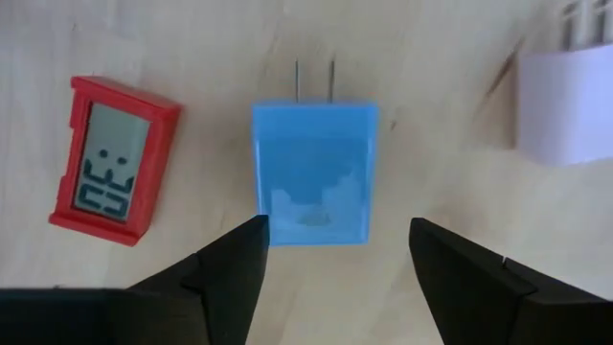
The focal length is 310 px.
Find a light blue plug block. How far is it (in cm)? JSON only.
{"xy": [314, 172], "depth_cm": 11.3}
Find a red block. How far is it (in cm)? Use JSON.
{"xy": [113, 160], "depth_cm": 12.3}
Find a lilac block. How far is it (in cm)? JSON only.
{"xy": [567, 109], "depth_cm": 11.5}
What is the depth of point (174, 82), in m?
0.128
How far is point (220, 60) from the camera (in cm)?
12.7
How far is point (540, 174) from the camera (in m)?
0.153
